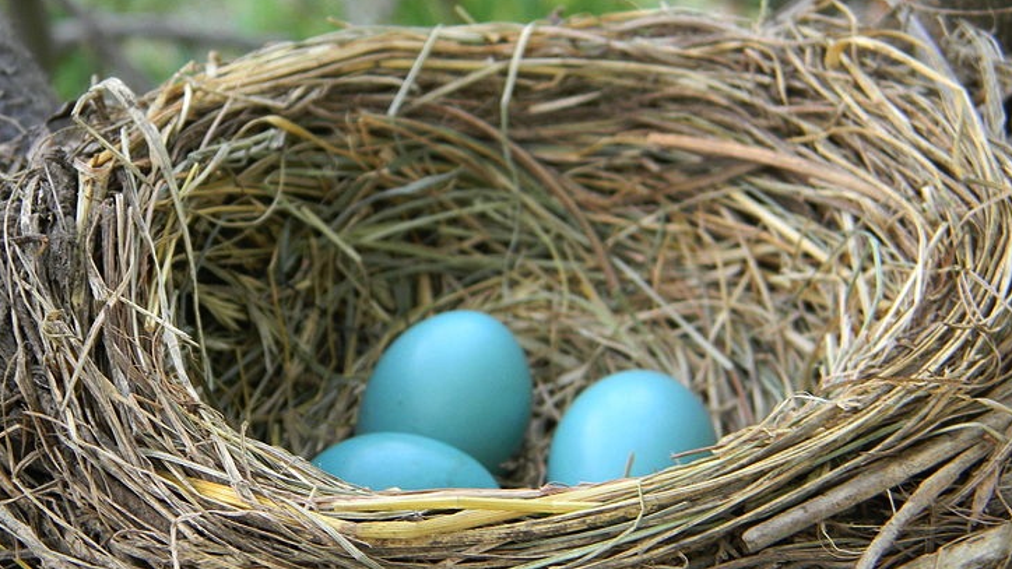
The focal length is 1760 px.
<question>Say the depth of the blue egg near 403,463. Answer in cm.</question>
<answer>25.4</answer>
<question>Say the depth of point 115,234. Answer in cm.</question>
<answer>24.8</answer>
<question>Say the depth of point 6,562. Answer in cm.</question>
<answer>23.1</answer>
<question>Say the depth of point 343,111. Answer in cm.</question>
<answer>29.4</answer>
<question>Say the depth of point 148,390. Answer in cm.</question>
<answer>23.6</answer>
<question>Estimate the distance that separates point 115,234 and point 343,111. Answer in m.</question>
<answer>0.059</answer>
